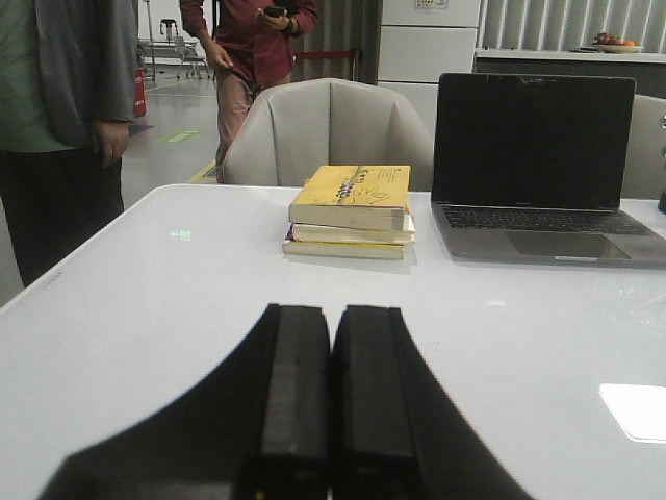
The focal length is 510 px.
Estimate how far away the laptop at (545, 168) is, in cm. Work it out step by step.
Real size ≈ 29.5 cm
Endpoints: (434, 166), (623, 171)
Size in the image = √((623 − 434)² + (171 − 166)²) = 189 px
Distance = focal length × real size / size in the image = 510 × 29.5 / 189 = 79.6 cm
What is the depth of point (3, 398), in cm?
39.2
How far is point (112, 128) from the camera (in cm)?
126.2
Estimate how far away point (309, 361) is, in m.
0.093
